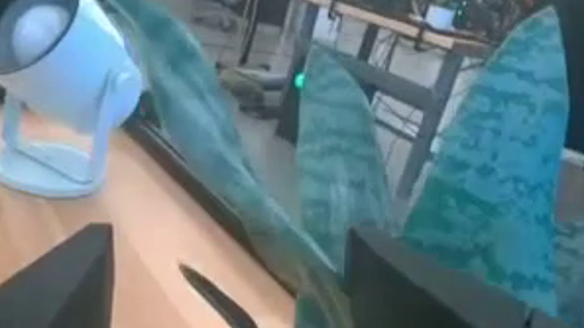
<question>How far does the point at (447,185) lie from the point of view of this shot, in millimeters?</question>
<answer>179 millimeters</answer>
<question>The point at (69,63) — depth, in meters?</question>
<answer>0.475 meters</answer>
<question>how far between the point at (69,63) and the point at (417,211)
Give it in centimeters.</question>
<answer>37.1 centimeters</answer>
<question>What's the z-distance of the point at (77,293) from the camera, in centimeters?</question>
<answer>7.9 centimeters</answer>
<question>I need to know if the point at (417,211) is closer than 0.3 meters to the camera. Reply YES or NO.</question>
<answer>YES</answer>
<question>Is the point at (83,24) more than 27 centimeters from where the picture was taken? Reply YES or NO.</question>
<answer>YES</answer>
